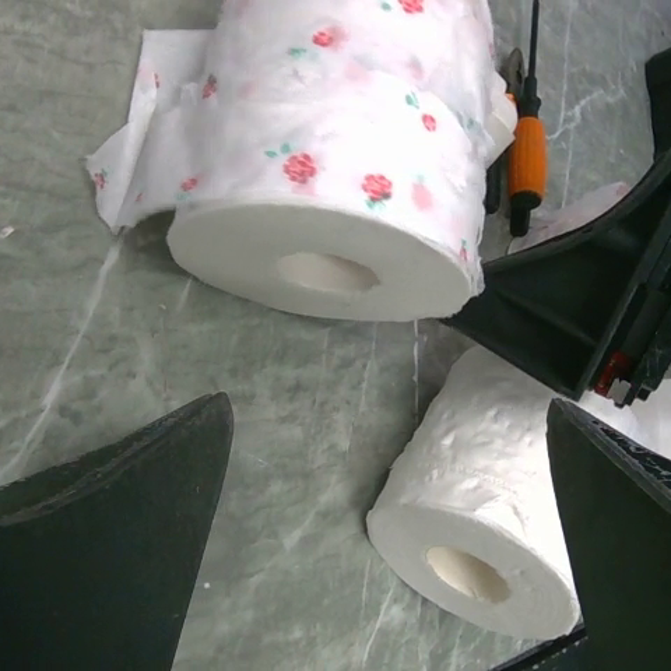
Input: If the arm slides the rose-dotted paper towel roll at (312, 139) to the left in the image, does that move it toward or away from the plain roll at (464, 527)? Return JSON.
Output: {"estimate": "away from"}
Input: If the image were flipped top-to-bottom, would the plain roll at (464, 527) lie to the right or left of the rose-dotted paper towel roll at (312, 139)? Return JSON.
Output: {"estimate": "right"}
